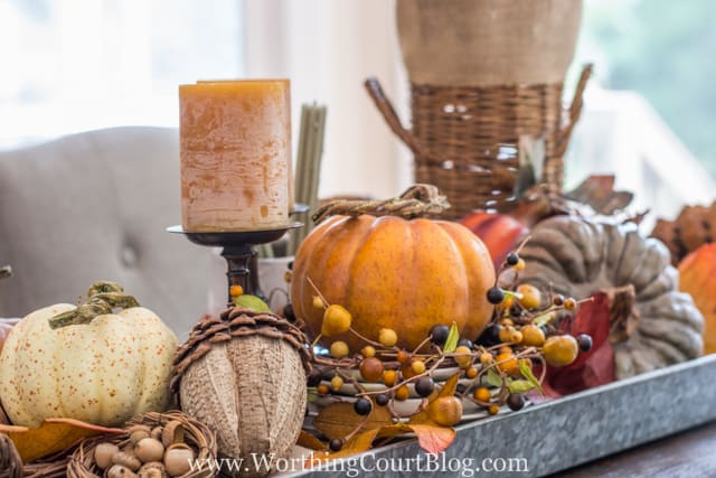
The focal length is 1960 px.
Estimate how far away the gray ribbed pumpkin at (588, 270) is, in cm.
159.0
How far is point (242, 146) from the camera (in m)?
1.359
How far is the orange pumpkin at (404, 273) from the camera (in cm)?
141.3
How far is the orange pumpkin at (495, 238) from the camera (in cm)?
167.6
